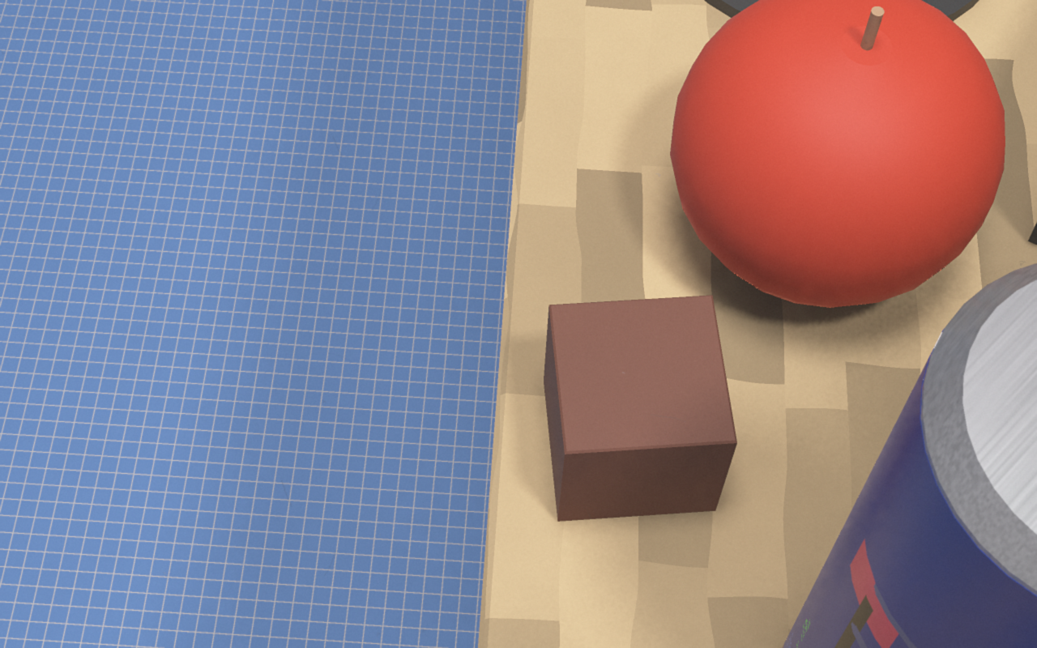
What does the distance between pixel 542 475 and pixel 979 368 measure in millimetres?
151

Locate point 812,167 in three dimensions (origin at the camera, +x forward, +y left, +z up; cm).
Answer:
(30.9, -5.8, 3.1)

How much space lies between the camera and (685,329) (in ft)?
1.035

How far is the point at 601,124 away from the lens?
0.383 meters

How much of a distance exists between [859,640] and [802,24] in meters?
0.135

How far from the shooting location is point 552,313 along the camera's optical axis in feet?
1.039

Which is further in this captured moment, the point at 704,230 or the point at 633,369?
the point at 704,230

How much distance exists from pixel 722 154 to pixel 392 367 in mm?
1001

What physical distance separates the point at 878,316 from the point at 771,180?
0.200 ft

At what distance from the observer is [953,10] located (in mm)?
399

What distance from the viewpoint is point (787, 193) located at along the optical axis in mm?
312

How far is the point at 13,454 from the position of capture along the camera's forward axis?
125.9cm

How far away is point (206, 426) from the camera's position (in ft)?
4.185

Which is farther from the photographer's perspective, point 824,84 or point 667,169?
point 667,169

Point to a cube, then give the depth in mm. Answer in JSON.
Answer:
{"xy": [637, 407], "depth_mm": 306}

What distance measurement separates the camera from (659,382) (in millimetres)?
309

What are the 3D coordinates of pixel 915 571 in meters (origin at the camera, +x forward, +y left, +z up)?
(0.209, -0.053, -0.033)

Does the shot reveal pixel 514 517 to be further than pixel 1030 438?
Yes
